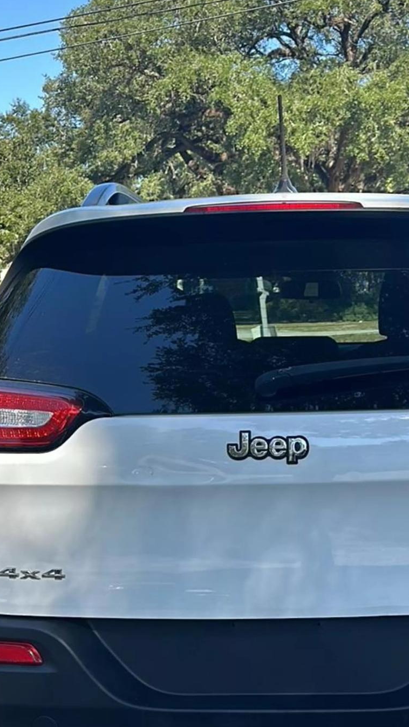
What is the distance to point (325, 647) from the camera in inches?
86.4

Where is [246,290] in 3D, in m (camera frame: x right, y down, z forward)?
(0.12, -0.19, 2.80)

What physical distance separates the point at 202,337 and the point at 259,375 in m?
0.21

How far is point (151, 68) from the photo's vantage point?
36.5 meters

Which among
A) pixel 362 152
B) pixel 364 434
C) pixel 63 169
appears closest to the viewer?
pixel 364 434

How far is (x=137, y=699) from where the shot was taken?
2246 mm

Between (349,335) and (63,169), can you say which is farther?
(63,169)

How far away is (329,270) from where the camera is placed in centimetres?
260

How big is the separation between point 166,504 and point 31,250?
2.51 feet

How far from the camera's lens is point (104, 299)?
246cm

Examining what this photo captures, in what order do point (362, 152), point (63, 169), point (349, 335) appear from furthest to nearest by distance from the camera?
point (63, 169) > point (362, 152) > point (349, 335)

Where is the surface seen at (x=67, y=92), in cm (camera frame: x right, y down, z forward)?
(-487, -966, 3936)

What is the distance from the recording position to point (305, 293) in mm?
3017

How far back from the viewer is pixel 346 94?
105 feet

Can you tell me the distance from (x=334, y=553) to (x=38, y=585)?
676 millimetres

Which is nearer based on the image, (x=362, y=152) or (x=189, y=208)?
(x=189, y=208)

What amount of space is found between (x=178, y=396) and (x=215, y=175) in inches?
1424

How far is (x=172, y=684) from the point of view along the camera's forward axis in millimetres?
2244

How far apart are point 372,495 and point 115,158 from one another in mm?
35347

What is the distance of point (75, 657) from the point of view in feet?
7.45

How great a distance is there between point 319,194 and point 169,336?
57 centimetres

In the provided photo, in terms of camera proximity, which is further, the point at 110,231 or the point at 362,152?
the point at 362,152

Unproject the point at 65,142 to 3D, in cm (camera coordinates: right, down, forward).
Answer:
(-528, -835, 4145)
